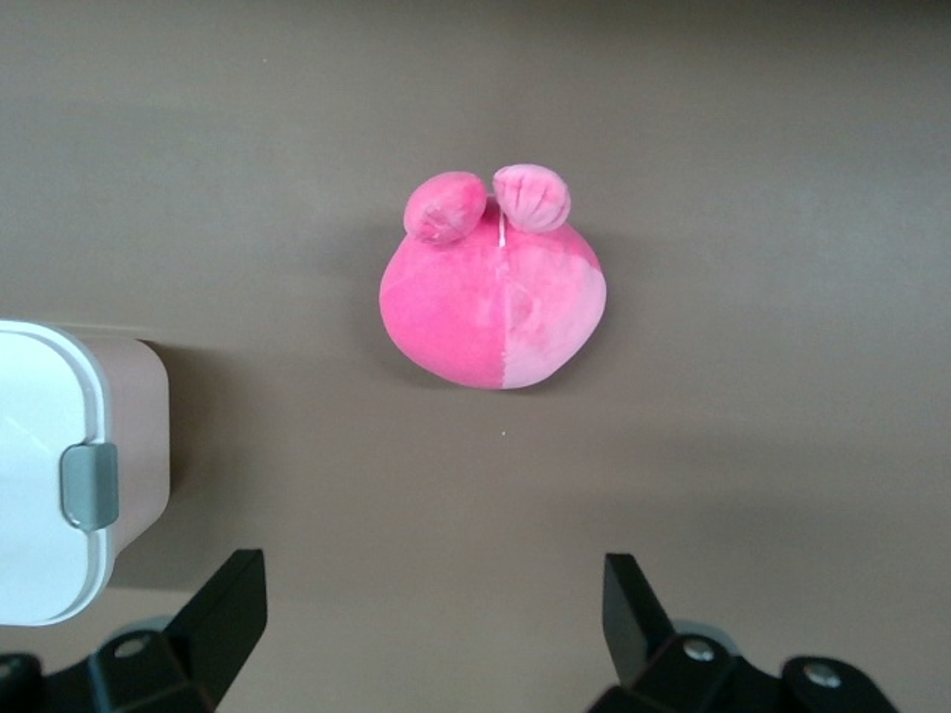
If a divider is placed between the toy and the lid, on which side of it in the image does the lid end up, right or left?
[A] right
[B] left
B
Swiping on a touchscreen showing this image from the toy straight over to the lid, would the swipe go left or right?
[A] right
[B] left
B
